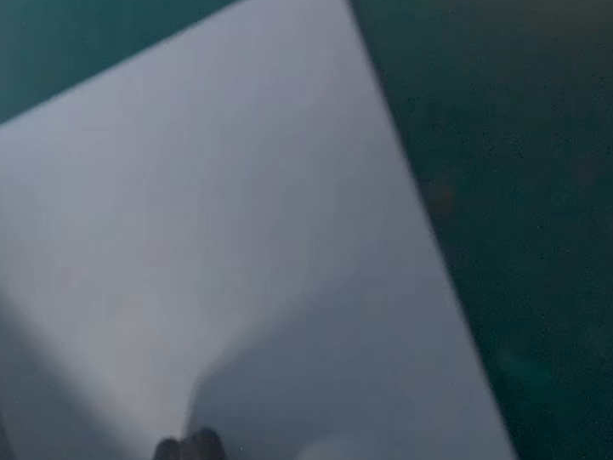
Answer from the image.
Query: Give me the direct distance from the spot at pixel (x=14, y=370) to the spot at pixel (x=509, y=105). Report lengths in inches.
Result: 3.8 inches
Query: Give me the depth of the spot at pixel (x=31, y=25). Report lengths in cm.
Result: 10.1 centimetres
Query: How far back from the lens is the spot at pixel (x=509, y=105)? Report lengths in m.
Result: 0.087 metres
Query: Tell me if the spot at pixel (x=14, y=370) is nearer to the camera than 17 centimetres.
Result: yes
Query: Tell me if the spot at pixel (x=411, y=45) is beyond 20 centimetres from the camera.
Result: no
